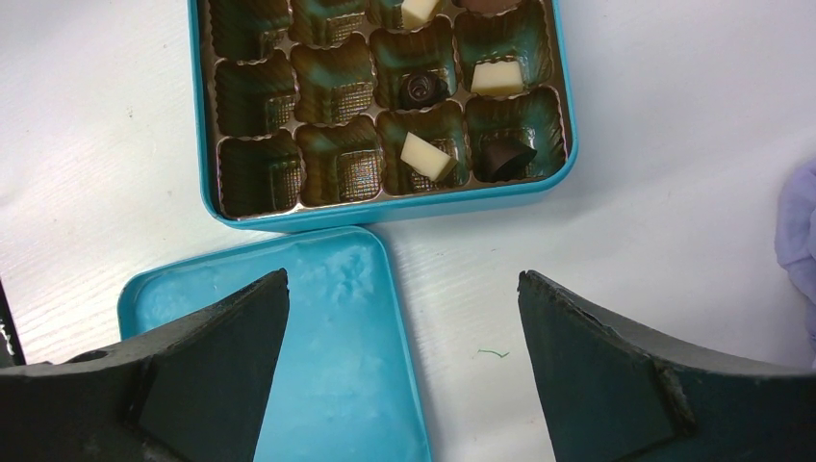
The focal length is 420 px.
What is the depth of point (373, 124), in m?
0.20
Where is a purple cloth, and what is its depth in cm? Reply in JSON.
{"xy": [794, 244], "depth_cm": 20.5}
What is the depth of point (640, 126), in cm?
22.7
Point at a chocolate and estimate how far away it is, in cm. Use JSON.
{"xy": [423, 90], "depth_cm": 23.0}
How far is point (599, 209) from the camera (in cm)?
22.9
